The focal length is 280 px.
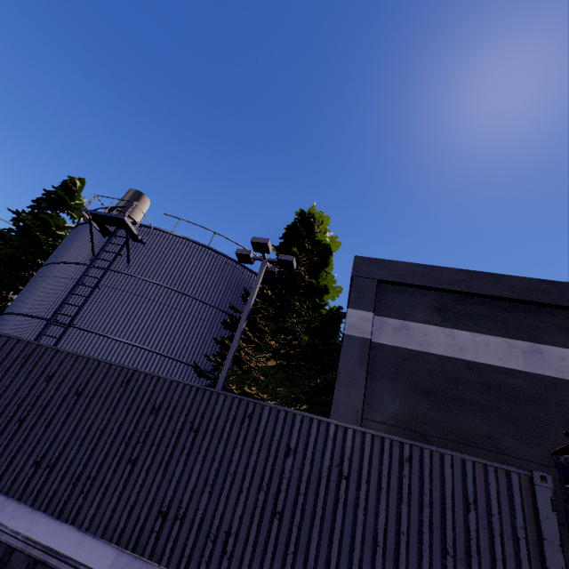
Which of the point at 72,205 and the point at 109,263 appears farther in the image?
the point at 72,205

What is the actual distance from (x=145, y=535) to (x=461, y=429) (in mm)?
8312

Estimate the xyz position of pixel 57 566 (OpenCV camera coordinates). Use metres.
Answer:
(-3.13, 3.89, 3.92)

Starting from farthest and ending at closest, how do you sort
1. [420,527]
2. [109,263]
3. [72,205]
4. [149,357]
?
[72,205] > [109,263] > [149,357] > [420,527]

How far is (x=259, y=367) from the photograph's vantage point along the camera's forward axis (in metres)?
11.4

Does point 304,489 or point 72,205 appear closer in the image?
point 304,489

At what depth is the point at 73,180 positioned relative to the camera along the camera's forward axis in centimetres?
2272

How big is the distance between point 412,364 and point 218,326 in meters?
9.32

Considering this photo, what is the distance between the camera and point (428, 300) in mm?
10547

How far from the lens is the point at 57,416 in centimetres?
529

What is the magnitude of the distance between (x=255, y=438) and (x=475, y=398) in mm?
7532

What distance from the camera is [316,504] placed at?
4.07 metres

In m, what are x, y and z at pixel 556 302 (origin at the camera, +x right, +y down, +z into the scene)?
(9.20, 0.62, 9.64)

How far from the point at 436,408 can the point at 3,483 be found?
33.3 ft

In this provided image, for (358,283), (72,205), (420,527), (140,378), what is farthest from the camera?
(72,205)

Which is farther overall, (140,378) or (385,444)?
(140,378)

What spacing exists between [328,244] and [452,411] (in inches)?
372

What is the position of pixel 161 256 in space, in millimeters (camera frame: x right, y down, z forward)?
(-6445, -1466, 14891)

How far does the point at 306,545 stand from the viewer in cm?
387

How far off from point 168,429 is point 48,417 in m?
2.40

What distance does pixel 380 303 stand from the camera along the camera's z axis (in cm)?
1070

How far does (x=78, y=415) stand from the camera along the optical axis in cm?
521

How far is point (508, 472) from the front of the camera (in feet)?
13.1
